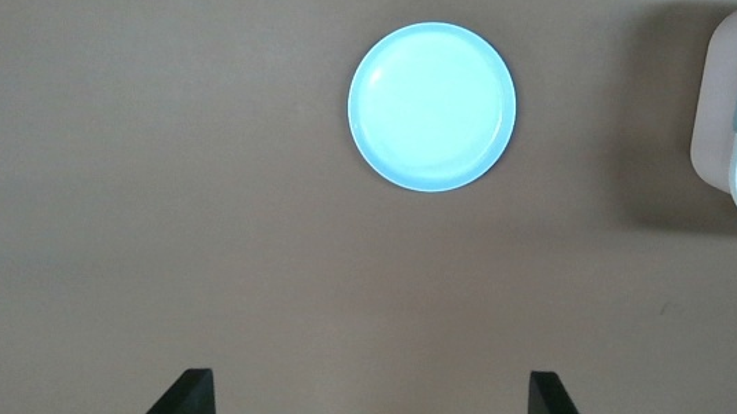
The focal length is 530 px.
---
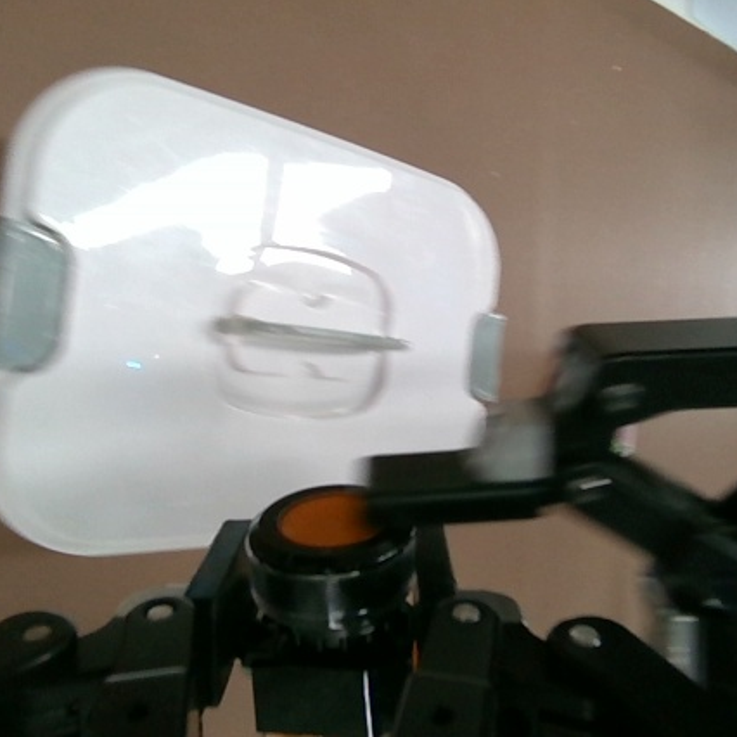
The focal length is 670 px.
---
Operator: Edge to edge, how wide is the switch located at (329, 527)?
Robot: Probably around 0.033 m.
